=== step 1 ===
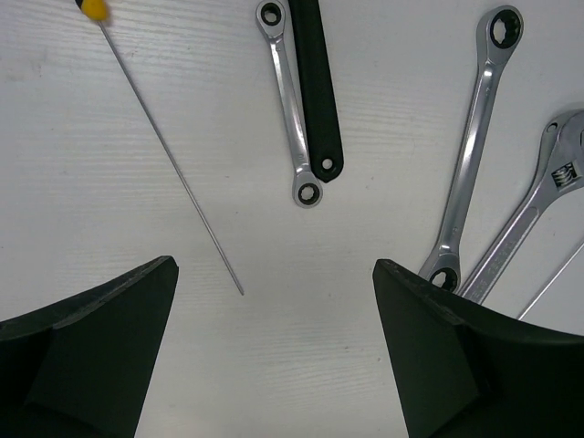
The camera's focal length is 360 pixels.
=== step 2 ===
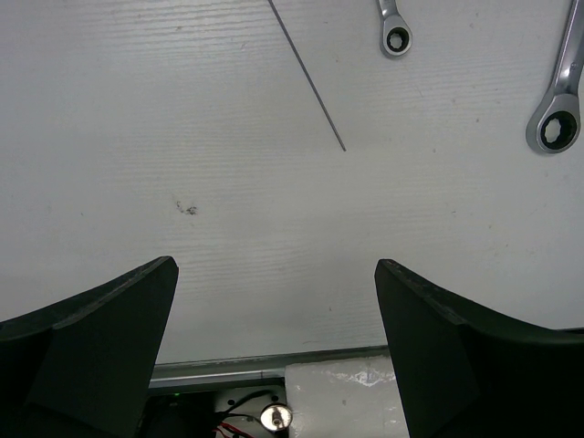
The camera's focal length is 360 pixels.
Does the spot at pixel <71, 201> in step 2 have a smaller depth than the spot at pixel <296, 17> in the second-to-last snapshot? nope
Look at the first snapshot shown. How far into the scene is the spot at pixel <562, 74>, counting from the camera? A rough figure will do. 284 mm
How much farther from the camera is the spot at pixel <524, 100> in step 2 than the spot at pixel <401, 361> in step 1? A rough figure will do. 153 mm
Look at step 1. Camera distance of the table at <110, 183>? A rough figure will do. 231 mm
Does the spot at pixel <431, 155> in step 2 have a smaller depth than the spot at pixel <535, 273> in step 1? yep
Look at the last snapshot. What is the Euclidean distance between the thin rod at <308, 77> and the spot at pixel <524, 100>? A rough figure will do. 167 mm
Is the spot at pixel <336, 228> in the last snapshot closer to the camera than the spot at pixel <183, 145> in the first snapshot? nope
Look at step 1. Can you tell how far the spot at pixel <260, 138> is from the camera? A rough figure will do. 245 mm
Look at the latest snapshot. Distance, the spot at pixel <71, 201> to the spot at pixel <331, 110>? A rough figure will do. 209 mm
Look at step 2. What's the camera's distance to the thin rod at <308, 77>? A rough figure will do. 258 mm
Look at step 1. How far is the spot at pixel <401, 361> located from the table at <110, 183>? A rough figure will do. 204 mm
